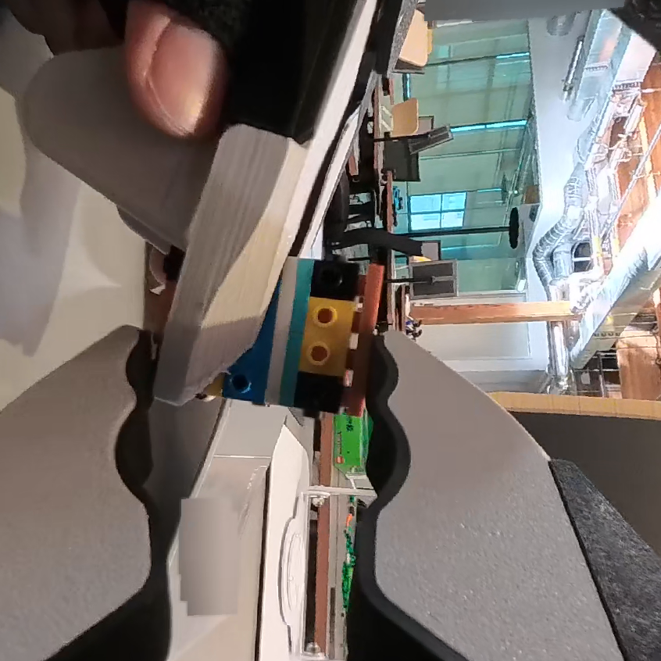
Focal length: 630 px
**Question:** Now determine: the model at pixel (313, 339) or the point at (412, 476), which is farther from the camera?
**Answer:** The model at pixel (313, 339) is farther.

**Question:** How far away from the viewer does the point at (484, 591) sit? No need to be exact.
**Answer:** It's 7 centimetres away.

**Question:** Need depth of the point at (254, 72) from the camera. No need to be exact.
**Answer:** Looks like 12 centimetres.

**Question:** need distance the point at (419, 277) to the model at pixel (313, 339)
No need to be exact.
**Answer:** I'd say 416 centimetres.

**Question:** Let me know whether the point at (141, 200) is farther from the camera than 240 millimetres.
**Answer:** nope

